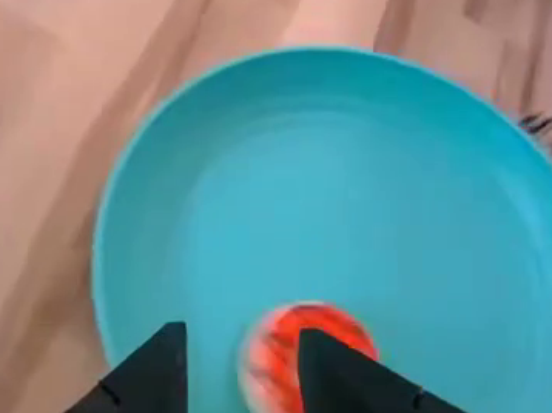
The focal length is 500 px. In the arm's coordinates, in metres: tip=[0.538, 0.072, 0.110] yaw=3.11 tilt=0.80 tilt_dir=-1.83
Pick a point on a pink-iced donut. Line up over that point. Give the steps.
Pink-iced donut: at (276, 358)
Where the gripper would land: (185, 402)
Offset right in the picture ≈ 0.025 m
Offset up in the picture ≈ 0.011 m
Picture right, in the arm's axes = (cos(yaw), sin(yaw)) = (cos(3.11), sin(3.11)) = (-1.000, 0.032)
Picture up, in the arm's axes = (-sin(yaw), cos(yaw)) = (-0.032, -1.000)
Move = offset right · picture right + offset up · picture up = 0.025 · (-1.000, 0.032) + 0.011 · (-0.032, -1.000) = (-0.025, -0.010) m
Target = tip + move = (0.538, 0.072) + (-0.025, -0.010) = (0.513, 0.062) m
Distance to move = √((-0.025)² + (-0.010)²) = 0.027 m
Lined up to begin with (within 0.02 m)? 0.027 ≥ 0.02, so no
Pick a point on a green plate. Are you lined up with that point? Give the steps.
Green plate: at (447, 210)
Where the gripper would land: (185, 402)
Offset right in the picture ≈ 0.110 m
Offset up in the picture ≈ 0.080 m
Picture right, in the arm's axes = (cos(yaw), sin(yaw)) = (cos(3.11), sin(3.11)) = (-1.000, 0.032)
Picture up, in the arm's axes = (-sin(yaw), cos(yaw)) = (-0.032, -1.000)
Move = offset right · picture right + offset up · picture up = 0.110 · (-1.000, 0.032) + 0.080 · (-0.032, -1.000) = (-0.113, -0.076) m
Target = tip + move = (0.538, 0.072) + (-0.113, -0.076) = (0.425, -0.004) m
Distance to move = √((-0.113)² + (-0.076)²) = 0.136 m
Lined up (within 0.02 m)? 0.136 ≥ 0.02, so no
